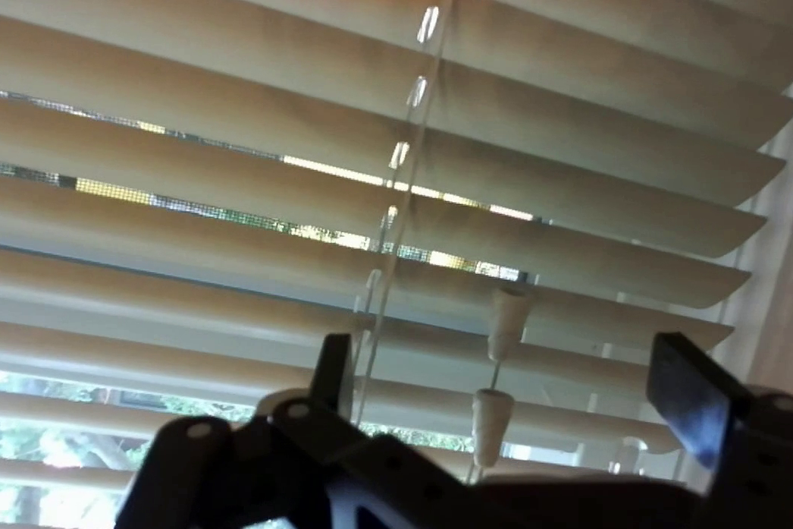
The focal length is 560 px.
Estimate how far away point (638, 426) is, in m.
0.21
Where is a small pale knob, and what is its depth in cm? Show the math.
Location: (492, 401)
Edges: (480, 467), (496, 390)
Apparent span = √((496 - 480)² + (467 - 390)²) = 79 px
Physical span ≈ 2.9 cm
Distance = focal length · physical span / apparent span = 560 · 2.9 / 79 = 20.6 cm
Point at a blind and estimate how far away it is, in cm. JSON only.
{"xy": [424, 154], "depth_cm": 17.2}
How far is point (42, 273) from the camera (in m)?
0.16
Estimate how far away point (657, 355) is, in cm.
15.7
